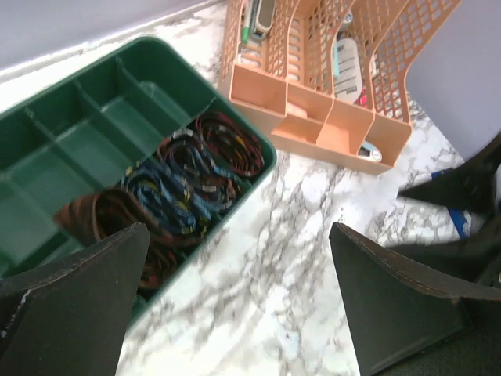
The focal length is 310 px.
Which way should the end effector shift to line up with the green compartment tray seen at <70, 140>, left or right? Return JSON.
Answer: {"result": "left"}
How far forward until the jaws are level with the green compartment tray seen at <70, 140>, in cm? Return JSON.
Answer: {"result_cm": 22.1}
